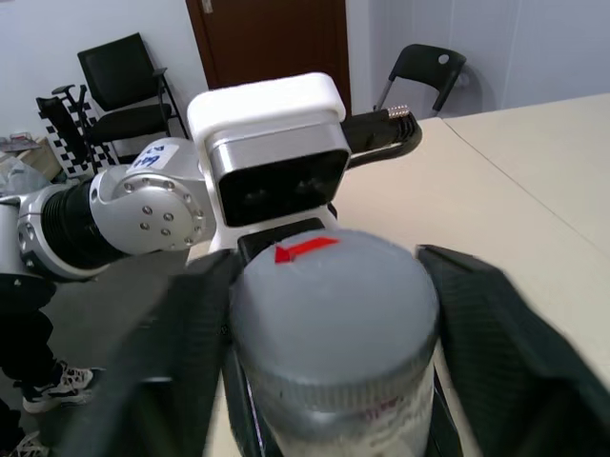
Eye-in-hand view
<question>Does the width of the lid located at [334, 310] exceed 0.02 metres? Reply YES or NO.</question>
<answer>YES</answer>
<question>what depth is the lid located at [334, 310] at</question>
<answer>77 millimetres</answer>
